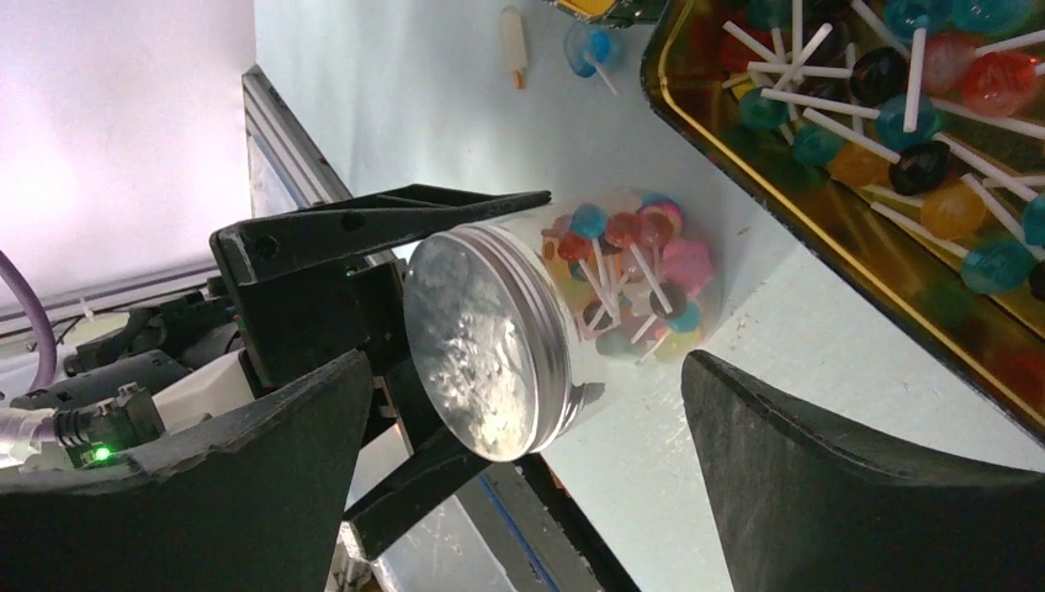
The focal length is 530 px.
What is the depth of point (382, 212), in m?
0.21
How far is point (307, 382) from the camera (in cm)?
11.7
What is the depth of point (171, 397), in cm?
17.9
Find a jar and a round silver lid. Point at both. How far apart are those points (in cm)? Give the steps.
Jar: at (524, 317), depth ≈ 15.6 cm
Round silver lid: at (470, 336), depth ≈ 17.8 cm
Difference in the image plane ≈ 2.0 cm
Depth difference = 17.8 - 15.6 = 2.2 cm
Total distance = √(difference in the image plane² + depth difference²) = √(2.0² + 2.2²) = 3.0 cm
